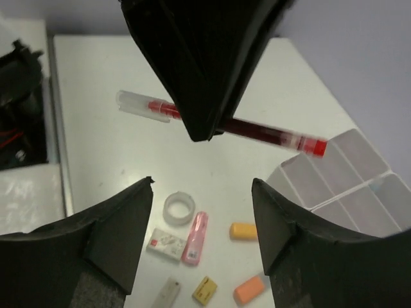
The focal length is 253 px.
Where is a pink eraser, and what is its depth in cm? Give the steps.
Location: (195, 237)
Edges: (188, 265), (204, 212)
Size in pixels = √((204 - 188)² + (265 - 212)²) = 55 px
True size ≈ 8.6 cm
Distance from the camera = focal length × true size / size in pixels = 253 × 8.6 / 55 = 39.6 cm
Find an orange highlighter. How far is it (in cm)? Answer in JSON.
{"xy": [249, 290], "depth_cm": 36.6}
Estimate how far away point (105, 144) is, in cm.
45.7
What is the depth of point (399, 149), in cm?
59.6
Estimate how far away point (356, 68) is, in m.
0.66
